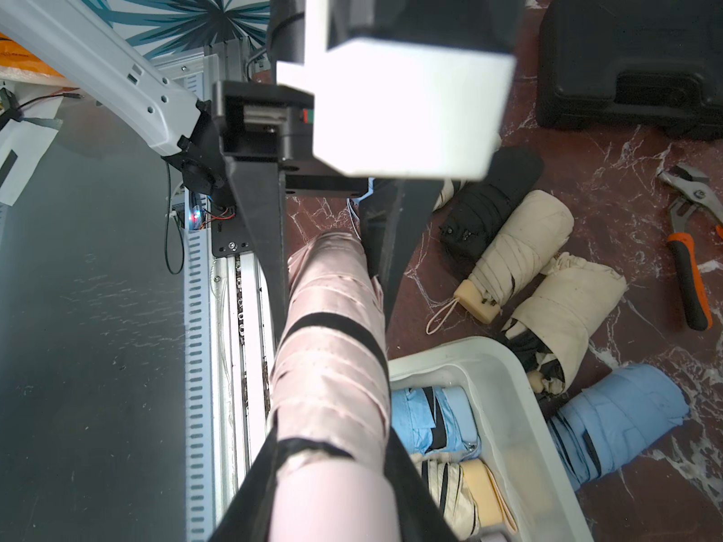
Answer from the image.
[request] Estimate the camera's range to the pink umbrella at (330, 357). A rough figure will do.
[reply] 0.08 m
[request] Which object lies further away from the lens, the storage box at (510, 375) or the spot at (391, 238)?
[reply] The storage box at (510, 375)
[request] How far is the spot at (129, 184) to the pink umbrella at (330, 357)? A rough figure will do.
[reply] 0.58 m
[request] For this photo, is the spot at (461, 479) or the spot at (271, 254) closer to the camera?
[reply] The spot at (271, 254)
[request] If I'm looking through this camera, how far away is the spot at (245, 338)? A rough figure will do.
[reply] 0.42 m
